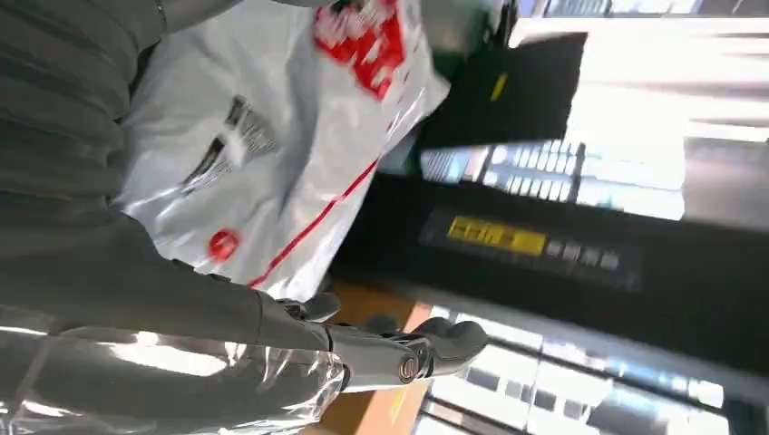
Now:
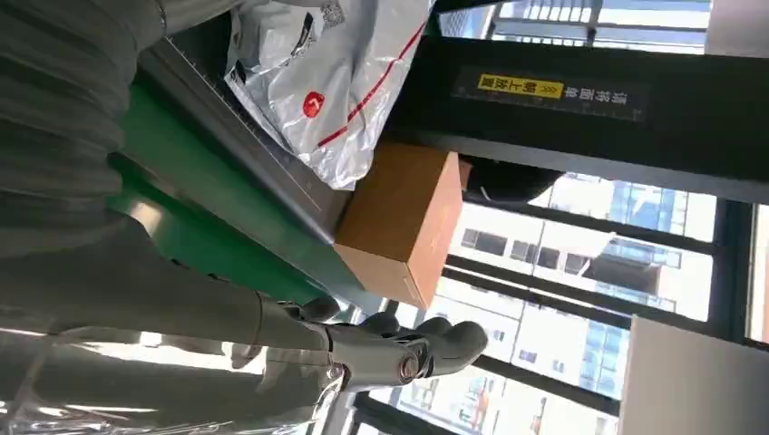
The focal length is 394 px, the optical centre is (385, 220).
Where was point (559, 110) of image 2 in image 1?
[540, 270]
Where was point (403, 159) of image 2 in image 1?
[362, 306]
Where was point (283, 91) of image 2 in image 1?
[177, 228]
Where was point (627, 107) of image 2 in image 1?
[618, 273]
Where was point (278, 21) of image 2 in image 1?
[168, 141]
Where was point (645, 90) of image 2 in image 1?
[638, 254]
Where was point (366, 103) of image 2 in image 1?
[297, 247]
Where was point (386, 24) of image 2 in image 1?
[328, 160]
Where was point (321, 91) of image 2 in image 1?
[239, 229]
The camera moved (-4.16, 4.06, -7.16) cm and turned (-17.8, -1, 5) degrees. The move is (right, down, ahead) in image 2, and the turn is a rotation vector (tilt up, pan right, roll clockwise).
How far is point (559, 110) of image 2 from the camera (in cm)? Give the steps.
In image 1: (540, 270)
Lens distortion: small
Corrected for the turn = (540, 270) rotated by (17.8, 1, -5) degrees = (549, 132)
Shift in y = 132 − 110 = 22 px
Pixels from centre = 132 − 220 = -88 px
Depth = (focal length × move down − pixels from centre × move ahead) ÷ shift = (394 × 4.06 − (-88) × (-7.16)) ÷ 22 = (1599.64 − 630.08) ÷ 22 = 969.56 ÷ 22 = 44.1 cm
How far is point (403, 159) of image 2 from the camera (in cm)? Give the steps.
In image 1: (362, 306)
Lens distortion: small
Corrected for the turn = (362, 306) rotated by (17.8, 1, -5) degrees = (371, 184)
Shift in x = 371 − 403 = -32 px
Pixels from centre = 371 − 385 = -14 px
Depth = (focal length × move right − pixels from centre × move ahead) ÷ shift = (394 × (-4.16) − (-14) × (-7.16)) ÷ (-32) = (-1639.04 − 100.24) ÷ (-32) = -1739.28 ÷ (-32) = 54.4 cm
